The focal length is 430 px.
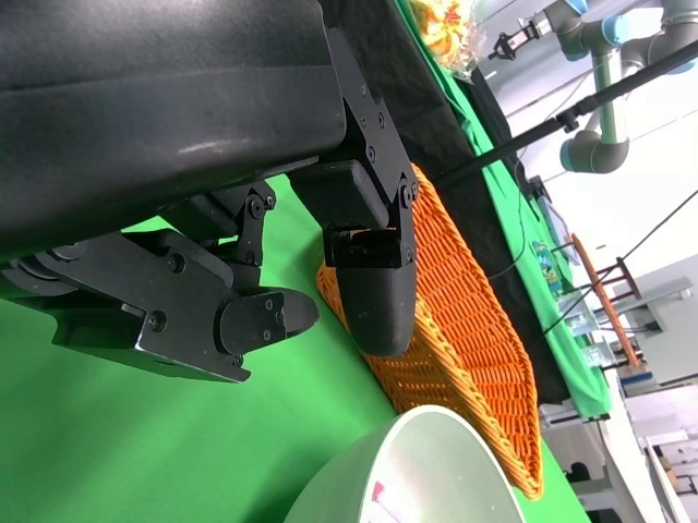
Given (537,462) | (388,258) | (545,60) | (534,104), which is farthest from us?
(534,104)

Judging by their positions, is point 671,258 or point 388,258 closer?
point 388,258

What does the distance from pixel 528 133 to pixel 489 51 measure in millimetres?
653

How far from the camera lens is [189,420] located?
0.218 metres

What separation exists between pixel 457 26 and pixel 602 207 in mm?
1293

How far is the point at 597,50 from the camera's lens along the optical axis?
114.3 cm

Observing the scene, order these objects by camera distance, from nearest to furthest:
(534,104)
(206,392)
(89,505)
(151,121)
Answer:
(151,121) < (89,505) < (206,392) < (534,104)

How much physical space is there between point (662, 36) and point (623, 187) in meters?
0.599

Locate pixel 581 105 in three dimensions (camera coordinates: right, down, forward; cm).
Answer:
(39.1, -27.4, 73.4)

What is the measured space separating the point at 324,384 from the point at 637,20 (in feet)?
5.084

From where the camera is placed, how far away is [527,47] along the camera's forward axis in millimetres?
1345

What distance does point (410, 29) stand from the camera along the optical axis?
2.511 feet

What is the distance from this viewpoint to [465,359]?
49.1 cm

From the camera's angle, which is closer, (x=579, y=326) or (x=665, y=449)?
(x=579, y=326)

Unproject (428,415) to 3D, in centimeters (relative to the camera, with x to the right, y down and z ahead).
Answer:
(4.4, 9.4, 26.1)

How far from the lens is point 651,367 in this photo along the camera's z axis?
1.157 meters

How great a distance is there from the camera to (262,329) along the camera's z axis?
113 mm

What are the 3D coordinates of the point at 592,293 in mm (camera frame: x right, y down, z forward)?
(612, 80, 1100)

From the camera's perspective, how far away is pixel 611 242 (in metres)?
1.804

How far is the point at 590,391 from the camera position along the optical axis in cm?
92.2

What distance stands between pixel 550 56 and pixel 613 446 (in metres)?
1.176

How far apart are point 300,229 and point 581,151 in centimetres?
126.2

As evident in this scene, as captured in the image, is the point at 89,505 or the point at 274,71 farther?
the point at 89,505
